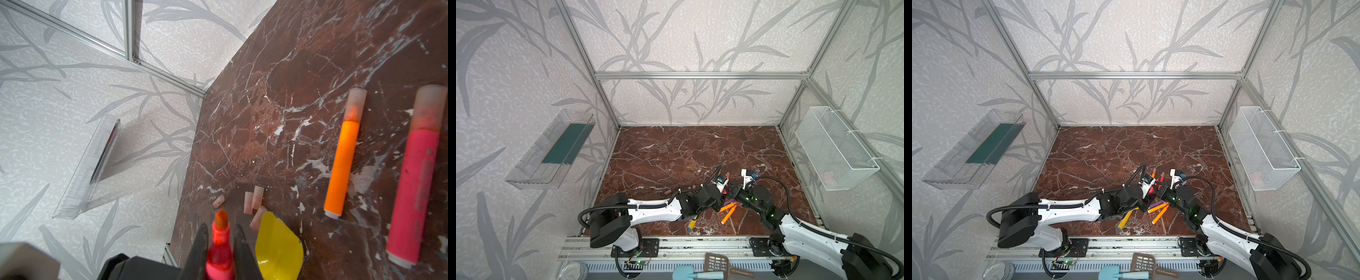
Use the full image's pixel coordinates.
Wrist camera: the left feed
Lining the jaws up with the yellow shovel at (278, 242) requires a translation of 8.0 centimetres to the right and 11.2 centimetres down.
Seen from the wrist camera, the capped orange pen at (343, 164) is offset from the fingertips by 13.5 centimetres to the right.
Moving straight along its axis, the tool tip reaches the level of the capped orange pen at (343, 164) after 7.5 centimetres.
